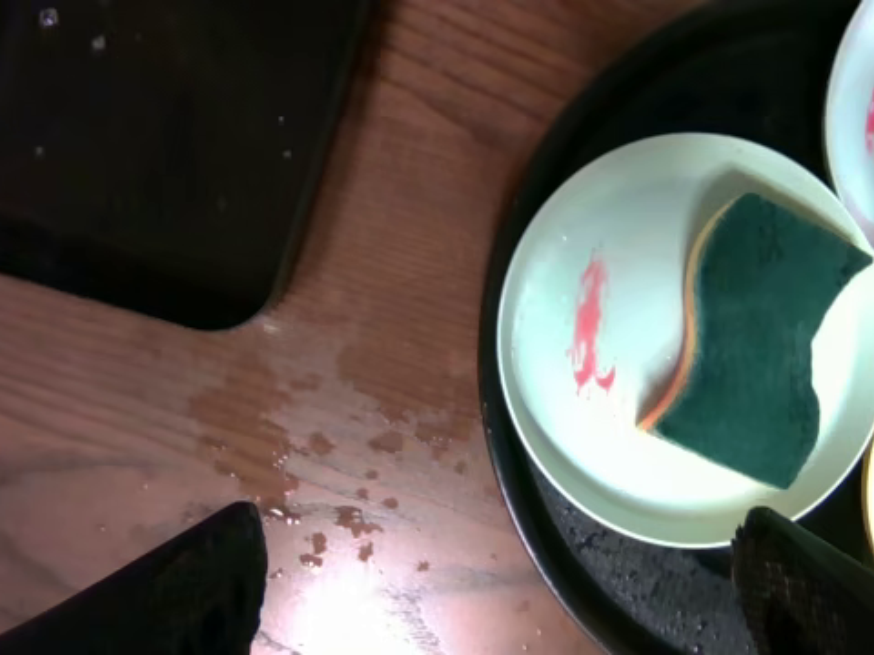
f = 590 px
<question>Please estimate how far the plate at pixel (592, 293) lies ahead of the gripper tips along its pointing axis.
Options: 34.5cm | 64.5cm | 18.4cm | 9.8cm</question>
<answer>18.4cm</answer>
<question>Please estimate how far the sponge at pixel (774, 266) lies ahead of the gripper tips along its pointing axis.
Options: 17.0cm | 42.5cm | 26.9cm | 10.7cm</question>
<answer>17.0cm</answer>
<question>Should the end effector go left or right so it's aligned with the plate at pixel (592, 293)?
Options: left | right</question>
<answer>right</answer>
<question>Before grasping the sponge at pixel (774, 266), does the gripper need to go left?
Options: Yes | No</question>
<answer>No</answer>
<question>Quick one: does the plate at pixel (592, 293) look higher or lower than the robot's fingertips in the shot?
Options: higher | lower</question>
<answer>higher</answer>
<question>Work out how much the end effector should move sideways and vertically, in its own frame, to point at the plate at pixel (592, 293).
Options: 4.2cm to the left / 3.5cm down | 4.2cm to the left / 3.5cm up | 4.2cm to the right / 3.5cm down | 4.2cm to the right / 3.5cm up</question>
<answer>4.2cm to the right / 3.5cm down</answer>
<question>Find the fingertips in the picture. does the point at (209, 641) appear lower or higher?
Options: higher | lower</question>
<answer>lower</answer>
